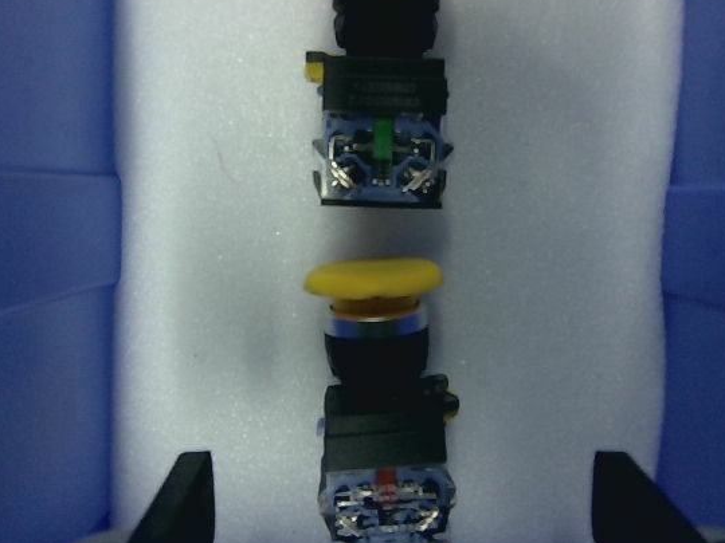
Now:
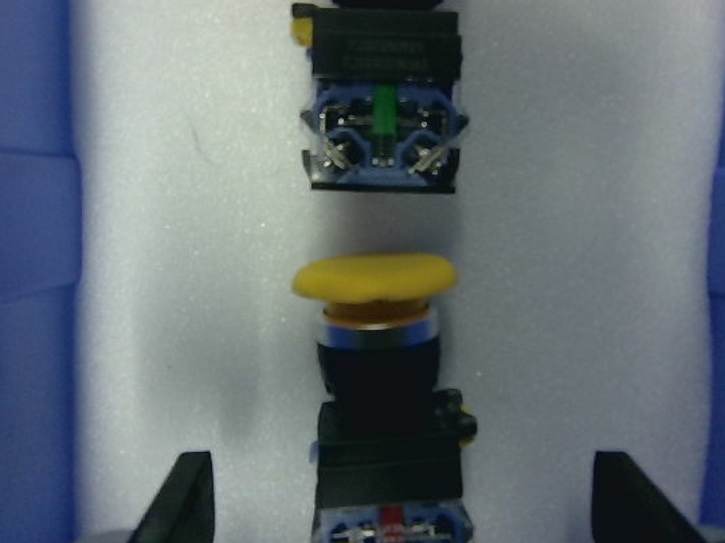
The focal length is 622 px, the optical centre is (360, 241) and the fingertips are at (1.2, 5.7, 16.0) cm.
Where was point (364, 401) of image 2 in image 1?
[364, 383]
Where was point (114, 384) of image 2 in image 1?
[148, 370]
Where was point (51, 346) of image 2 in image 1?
[95, 338]
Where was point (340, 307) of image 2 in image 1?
[344, 303]
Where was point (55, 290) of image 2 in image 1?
[97, 290]
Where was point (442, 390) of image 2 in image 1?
[431, 375]
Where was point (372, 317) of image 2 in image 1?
[371, 311]
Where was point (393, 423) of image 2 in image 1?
[388, 401]
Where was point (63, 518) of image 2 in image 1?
[102, 485]
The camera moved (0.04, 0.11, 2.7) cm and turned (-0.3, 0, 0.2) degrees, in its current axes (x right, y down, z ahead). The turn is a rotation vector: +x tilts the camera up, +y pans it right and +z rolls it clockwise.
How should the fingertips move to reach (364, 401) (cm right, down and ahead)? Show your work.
Match in image 1: (364, 383)
Lens distortion: small
With the camera's turn undone = (364, 383) rotated by (0.3, 0, -0.2) degrees = (364, 380)
Parallax in y = 380 − 401 = -21 px
Pixels from centre = 380 − 241 = 139 px
Depth = (focal length × move down − pixels from centre × move ahead) / parallax = (622 × 0.11 − 139 × 2.7) / (-21) = (68.42 − 375.3) / (-21) = -306.88 / (-21) = 14.6 cm
Right of the camera = (x − centre x) × depth / focal length = (364 − 360) × 14.6 / 622 = 0.1 cm
Down from the camera = (y − centre y) × depth / focal length = (401 − 241) × 14.6 / 622 = 3.8 cm
Offset = (right, down, depth) − fingertips = (0.1, 3.8, 14.6) − (1.2, 5.7, 16.0) = (-1.1, -1.9, -1.4) cm
Between the fingers? no
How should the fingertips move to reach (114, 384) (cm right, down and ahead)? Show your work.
Match in image 1: (148, 370)
Lens distortion: small
With the camera's turn undone = (148, 370) rotated by (0.3, 0, -0.2) degrees = (149, 367)
Parallax in x = 149 − 114 = 35 px
Pixels from centre = 149 − 360 = -211 px
Depth = (focal length × move right − pixels from centre × move ahead) / parallax = (622 × 0.04 − (-211) × 2.7) / 35 = (24.88 − (-569.7)) / 35 = 594.58 / 35 = 17.0 cm
Right of the camera = (x − centre x) × depth / focal length = (114 − 360) × 17.0 / 622 = -6.7 cm
Down from the camera = (y − centre y) × depth / focal length = (384 − 241) × 17.0 / 622 = 3.9 cm
Offset = (right, down, depth) − fingertips = (-6.7, 3.9, 17.0) − (1.2, 5.7, 16.0) = (-7.9, -1.8, 1.0) cm
Between the fingers? no
